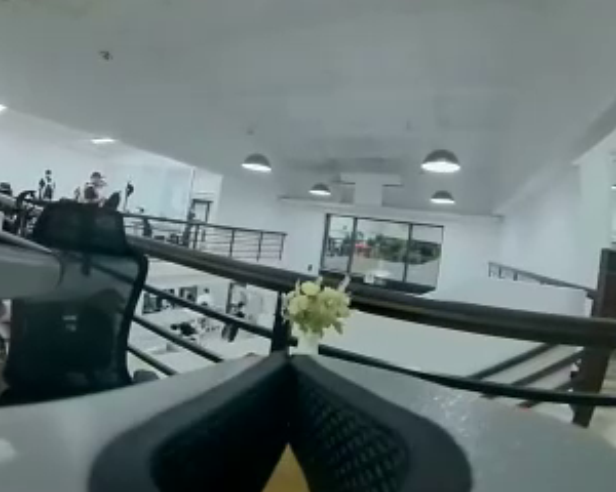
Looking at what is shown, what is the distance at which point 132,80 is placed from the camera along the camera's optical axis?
3648 mm

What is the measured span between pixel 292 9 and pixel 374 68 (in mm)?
1372

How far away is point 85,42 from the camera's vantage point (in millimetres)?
2871

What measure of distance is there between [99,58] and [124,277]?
3923mm

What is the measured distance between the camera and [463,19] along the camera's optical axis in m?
2.515

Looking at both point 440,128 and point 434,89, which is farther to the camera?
point 440,128

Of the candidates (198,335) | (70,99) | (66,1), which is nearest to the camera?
(66,1)

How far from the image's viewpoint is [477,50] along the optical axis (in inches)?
114.70

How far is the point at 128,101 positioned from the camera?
392.4 cm

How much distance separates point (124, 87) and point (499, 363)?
17.618 feet

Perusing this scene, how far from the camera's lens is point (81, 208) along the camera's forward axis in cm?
96.4

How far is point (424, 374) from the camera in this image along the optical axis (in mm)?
877

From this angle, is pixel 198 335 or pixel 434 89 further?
pixel 198 335

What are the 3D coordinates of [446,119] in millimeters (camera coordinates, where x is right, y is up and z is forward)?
(2239, 1963, 4485)

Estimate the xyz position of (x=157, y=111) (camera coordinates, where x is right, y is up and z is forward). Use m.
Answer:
(-2.407, 2.114, 4.311)

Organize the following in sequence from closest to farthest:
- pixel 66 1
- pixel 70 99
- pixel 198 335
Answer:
1. pixel 66 1
2. pixel 70 99
3. pixel 198 335

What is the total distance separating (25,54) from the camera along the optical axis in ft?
8.602

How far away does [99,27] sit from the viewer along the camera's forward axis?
2.809 m

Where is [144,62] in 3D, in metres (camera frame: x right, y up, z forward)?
(-2.246, 2.499, 3.478)

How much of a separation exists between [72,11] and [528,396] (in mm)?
5019

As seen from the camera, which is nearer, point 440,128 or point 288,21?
point 288,21

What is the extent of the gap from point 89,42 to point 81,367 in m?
4.089

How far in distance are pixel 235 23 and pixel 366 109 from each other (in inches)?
97.12
